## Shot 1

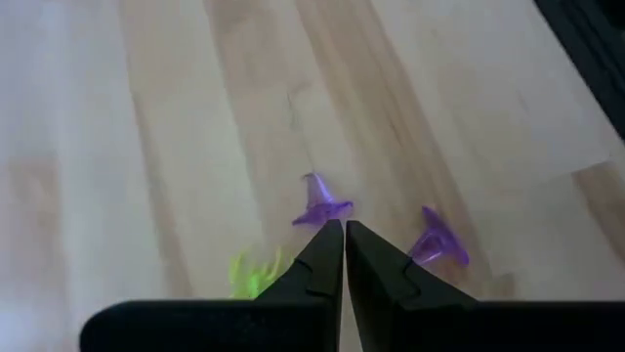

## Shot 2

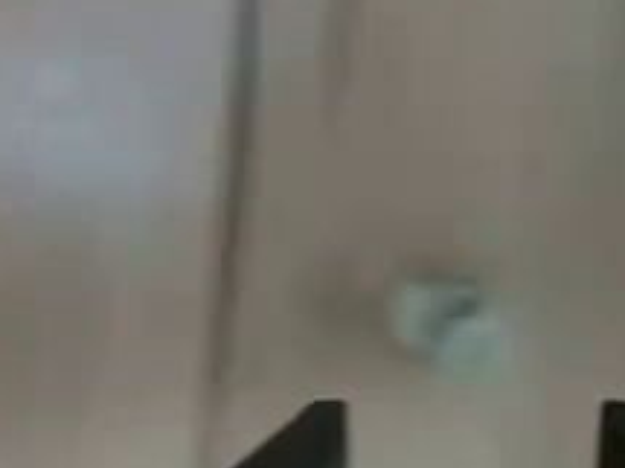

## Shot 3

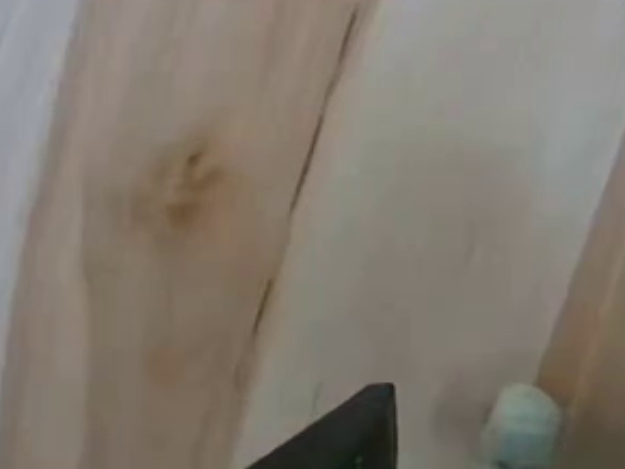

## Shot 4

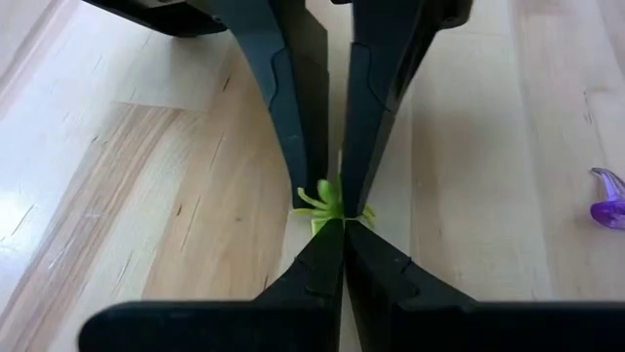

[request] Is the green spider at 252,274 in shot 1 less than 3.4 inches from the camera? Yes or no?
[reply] No.
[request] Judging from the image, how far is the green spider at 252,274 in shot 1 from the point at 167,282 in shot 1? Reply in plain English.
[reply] I get 1.4 inches.
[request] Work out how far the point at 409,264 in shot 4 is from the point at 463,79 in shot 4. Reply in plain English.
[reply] approx 3.7 inches
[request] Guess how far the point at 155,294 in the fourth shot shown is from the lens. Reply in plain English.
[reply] The depth is 4.0 inches.
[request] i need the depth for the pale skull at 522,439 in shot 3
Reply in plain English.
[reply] Approximately 4.3 inches.
